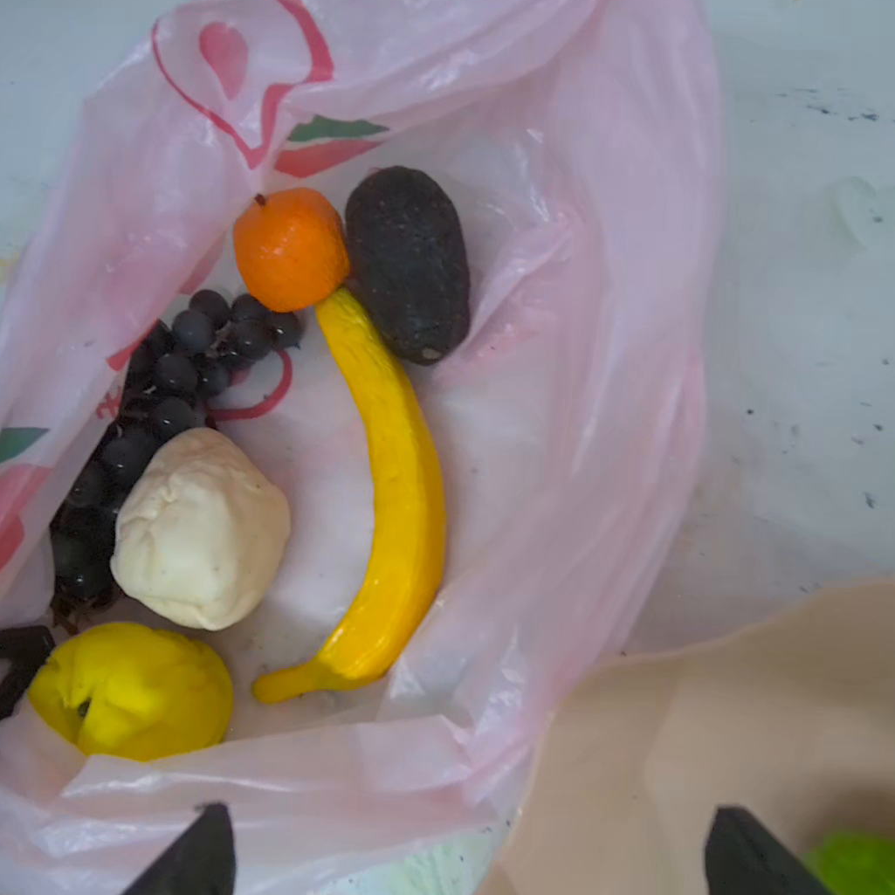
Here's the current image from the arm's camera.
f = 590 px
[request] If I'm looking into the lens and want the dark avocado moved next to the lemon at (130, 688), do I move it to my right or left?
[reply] right
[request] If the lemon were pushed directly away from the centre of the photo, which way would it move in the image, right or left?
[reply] left
